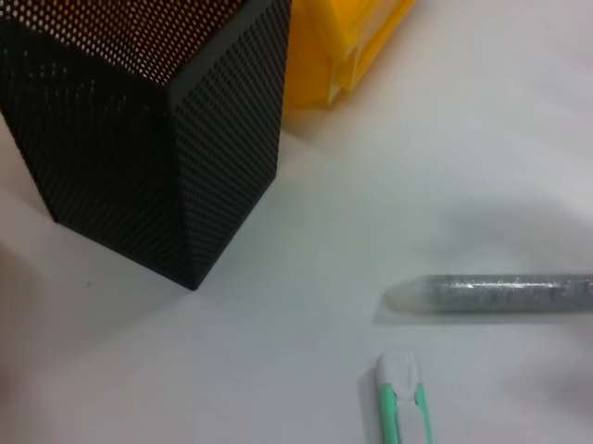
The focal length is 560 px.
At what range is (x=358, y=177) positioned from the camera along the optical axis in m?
0.265

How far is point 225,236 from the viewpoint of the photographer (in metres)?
0.230

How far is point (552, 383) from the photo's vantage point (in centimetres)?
21.4

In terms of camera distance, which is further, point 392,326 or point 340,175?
point 340,175

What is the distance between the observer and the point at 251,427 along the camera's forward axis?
0.647ft

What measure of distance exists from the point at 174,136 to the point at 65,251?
0.349 feet

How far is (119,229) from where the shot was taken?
0.212 meters

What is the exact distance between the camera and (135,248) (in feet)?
0.716

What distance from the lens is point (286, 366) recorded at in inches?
8.29

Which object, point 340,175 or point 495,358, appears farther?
point 340,175

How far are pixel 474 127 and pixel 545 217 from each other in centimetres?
6.0

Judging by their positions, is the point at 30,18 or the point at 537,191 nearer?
the point at 30,18

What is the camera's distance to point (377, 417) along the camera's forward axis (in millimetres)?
203

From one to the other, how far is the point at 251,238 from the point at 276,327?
0.042 meters

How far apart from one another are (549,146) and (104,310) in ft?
0.733

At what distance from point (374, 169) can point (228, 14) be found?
104 mm

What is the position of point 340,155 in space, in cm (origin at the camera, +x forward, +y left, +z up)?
(27.1, -2.4, 3.3)

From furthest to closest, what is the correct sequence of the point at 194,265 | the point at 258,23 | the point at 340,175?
the point at 340,175 → the point at 194,265 → the point at 258,23

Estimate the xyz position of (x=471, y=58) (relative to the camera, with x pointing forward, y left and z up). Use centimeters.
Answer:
(31.9, -10.1, 9.3)

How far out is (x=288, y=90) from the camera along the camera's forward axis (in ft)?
0.855

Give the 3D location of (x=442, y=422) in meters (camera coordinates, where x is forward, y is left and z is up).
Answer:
(0.203, -0.054, -0.071)

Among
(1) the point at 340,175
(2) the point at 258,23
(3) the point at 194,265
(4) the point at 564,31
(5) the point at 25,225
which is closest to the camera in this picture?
(2) the point at 258,23

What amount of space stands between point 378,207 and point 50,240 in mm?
141
